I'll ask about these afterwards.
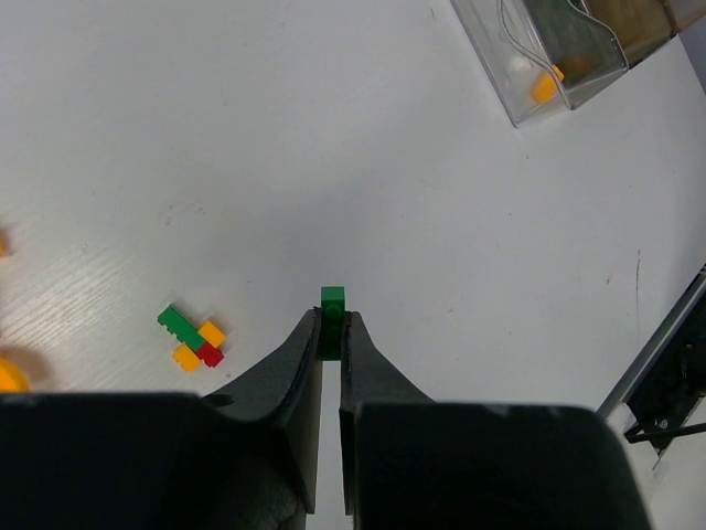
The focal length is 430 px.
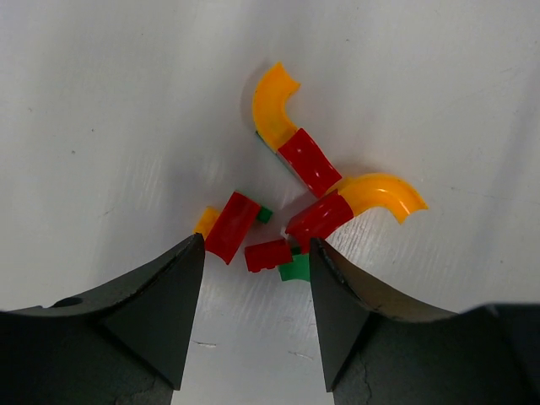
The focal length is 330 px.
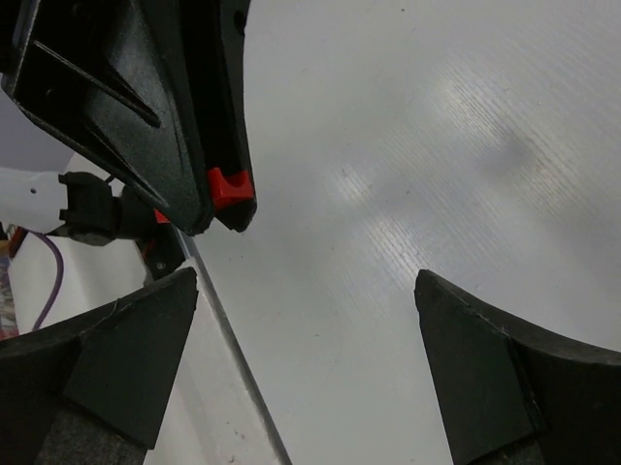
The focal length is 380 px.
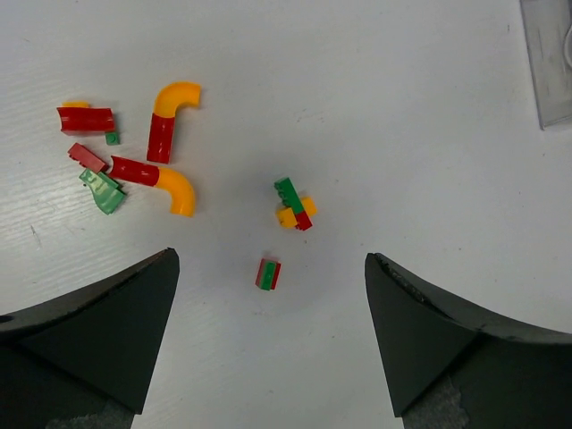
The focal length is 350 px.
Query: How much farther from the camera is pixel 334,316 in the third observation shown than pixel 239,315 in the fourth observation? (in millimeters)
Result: 94
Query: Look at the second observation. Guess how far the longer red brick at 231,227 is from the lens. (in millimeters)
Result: 164
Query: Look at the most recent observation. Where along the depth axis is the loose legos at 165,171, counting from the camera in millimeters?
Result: 260
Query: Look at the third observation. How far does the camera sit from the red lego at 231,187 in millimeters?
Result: 124
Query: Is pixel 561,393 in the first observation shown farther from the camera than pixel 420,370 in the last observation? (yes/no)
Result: yes
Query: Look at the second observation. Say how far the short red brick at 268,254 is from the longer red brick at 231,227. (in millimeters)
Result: 26
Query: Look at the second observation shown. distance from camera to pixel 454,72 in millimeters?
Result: 183
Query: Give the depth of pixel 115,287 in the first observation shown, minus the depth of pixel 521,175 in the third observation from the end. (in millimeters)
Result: 74
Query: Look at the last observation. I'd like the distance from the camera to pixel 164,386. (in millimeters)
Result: 291
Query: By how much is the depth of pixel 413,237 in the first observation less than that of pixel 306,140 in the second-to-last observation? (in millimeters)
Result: 93
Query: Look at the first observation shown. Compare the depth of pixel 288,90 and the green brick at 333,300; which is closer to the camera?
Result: green brick at 333,300
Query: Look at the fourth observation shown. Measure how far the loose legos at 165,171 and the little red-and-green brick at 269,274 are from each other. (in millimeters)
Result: 118
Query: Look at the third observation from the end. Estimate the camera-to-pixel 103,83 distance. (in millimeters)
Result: 170
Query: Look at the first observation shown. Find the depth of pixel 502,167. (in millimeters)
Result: 385
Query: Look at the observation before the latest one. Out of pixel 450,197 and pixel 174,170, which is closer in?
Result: pixel 174,170
